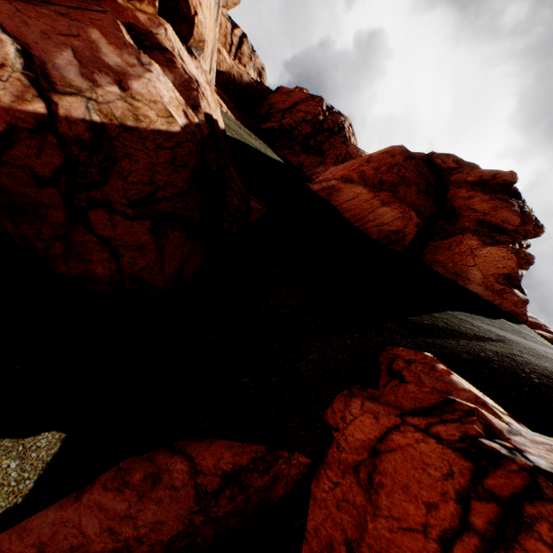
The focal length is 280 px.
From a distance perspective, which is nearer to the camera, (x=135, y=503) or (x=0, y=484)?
(x=0, y=484)

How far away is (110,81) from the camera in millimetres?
6008

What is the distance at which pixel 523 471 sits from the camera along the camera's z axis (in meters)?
3.10

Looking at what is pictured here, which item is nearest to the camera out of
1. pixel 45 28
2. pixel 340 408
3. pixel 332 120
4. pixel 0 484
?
pixel 0 484

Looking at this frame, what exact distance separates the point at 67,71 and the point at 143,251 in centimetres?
387

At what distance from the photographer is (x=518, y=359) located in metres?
6.25

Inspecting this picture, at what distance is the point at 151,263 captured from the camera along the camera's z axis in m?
6.25

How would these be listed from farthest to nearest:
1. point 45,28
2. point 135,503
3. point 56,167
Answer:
point 45,28 → point 56,167 → point 135,503

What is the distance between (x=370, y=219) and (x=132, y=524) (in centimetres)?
1486

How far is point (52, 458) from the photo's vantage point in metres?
3.42

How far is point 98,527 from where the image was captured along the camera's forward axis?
124 inches

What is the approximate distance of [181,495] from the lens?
12.4ft

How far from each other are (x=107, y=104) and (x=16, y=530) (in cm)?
711

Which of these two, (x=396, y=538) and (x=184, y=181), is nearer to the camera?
(x=396, y=538)

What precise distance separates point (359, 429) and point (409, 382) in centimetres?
144

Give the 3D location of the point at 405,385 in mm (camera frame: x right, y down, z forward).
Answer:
(2327, 1969, 4980)

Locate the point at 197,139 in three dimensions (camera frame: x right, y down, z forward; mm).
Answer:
(-2256, -3908, 7891)

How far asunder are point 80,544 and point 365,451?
356 cm

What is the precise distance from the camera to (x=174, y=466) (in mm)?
4027

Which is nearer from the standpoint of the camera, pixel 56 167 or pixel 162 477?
pixel 162 477

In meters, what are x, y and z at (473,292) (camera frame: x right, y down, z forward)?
(8.60, 0.70, 12.05)

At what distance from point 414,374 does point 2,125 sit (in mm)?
8501

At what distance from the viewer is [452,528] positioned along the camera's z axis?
300 centimetres
